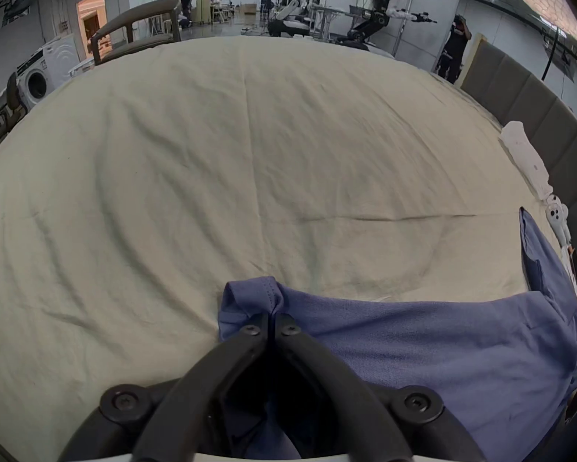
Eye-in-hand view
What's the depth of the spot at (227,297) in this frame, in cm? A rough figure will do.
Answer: 10 centimeters
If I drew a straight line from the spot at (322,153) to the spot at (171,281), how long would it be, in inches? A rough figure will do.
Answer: 6 inches
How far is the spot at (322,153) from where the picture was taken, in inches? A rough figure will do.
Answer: 6 inches
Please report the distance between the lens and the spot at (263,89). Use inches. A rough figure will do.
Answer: 9 inches
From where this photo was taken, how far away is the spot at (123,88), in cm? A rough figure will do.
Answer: 22 centimeters
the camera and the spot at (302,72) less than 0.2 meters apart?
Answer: no
